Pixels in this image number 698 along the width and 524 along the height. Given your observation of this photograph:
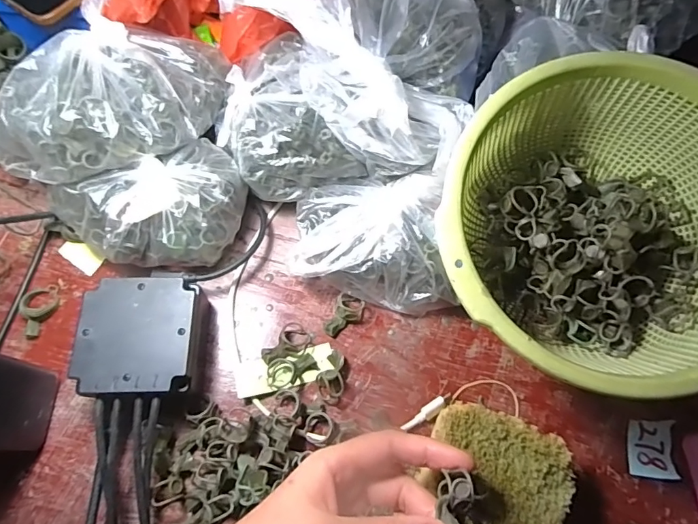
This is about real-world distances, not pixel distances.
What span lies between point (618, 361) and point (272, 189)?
0.881 ft

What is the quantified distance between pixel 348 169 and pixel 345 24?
10.2 centimetres

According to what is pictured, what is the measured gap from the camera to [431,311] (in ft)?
1.205

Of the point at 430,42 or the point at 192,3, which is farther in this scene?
the point at 192,3

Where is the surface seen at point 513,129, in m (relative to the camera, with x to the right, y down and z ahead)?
(0.112, -0.090, 0.307)

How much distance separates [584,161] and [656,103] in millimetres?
57

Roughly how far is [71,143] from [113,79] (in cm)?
6.0

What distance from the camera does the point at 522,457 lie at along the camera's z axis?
0.293 metres

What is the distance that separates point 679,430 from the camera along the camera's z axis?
34.5cm

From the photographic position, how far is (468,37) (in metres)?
0.345

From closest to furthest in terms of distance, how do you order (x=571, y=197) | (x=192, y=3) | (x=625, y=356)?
(x=625, y=356) < (x=571, y=197) < (x=192, y=3)

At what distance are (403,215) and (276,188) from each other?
0.338 feet

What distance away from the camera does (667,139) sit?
0.303 m

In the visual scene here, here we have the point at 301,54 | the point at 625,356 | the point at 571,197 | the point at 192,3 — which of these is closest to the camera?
the point at 625,356

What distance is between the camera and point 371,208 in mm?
343

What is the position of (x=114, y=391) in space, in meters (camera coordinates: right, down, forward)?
(-0.149, 0.082, 0.288)

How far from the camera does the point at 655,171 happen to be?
31.9 cm

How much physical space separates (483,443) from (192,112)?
32.3 cm

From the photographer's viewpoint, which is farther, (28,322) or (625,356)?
(28,322)

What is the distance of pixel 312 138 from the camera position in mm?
343

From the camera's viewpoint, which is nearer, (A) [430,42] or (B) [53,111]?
(B) [53,111]

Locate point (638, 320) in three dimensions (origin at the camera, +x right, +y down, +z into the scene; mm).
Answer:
(196, 40, 306)

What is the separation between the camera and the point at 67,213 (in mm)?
341
